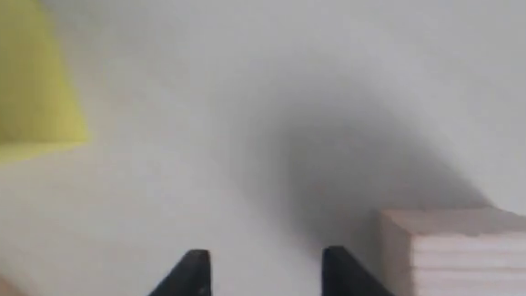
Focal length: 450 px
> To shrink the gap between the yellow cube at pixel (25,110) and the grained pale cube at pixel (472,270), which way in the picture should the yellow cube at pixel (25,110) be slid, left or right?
right
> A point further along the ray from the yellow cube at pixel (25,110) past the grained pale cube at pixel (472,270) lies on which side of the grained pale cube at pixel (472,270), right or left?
right
